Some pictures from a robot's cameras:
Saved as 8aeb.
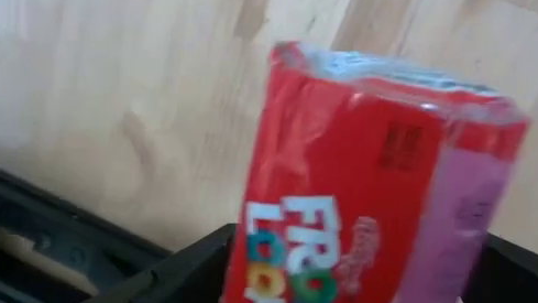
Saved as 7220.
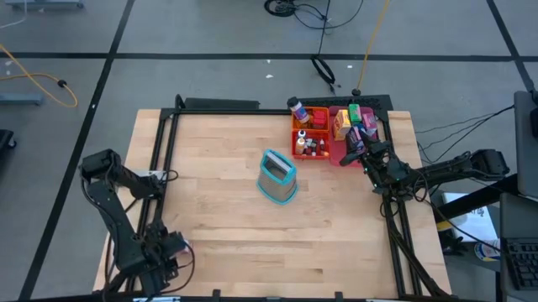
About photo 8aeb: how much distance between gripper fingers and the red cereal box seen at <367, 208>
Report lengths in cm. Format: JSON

{"estimate_cm": 4.7}

